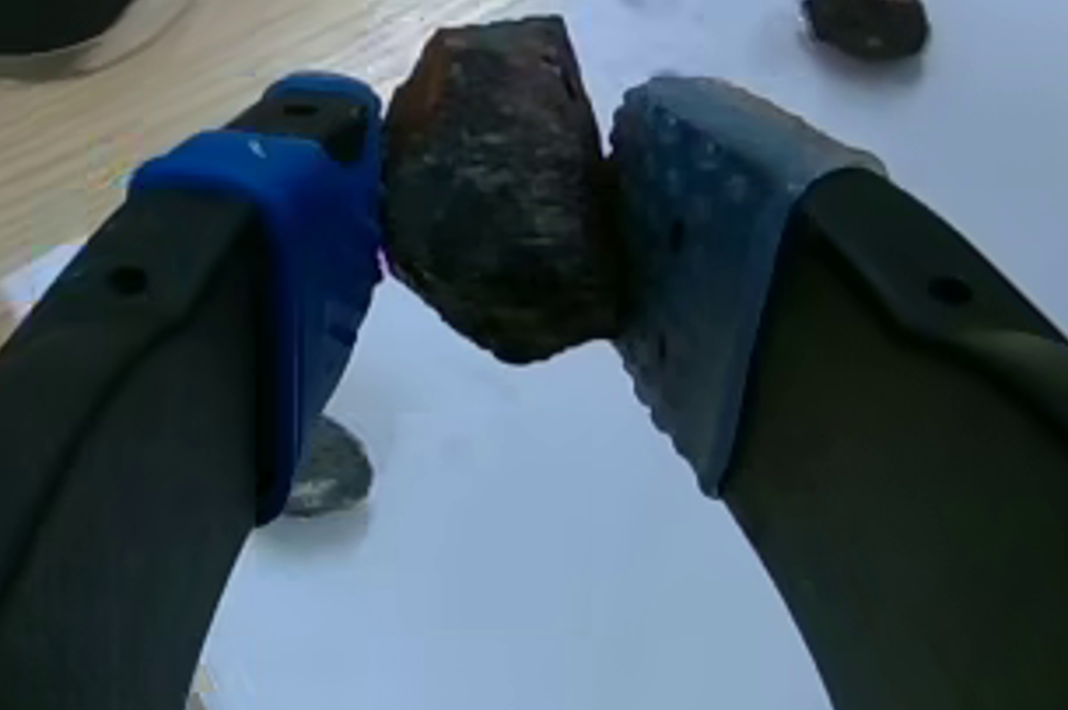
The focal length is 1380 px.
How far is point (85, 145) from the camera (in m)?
0.323
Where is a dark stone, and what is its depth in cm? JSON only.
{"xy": [502, 236], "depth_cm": 13.8}
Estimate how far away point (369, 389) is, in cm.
29.3
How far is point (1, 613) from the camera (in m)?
0.075
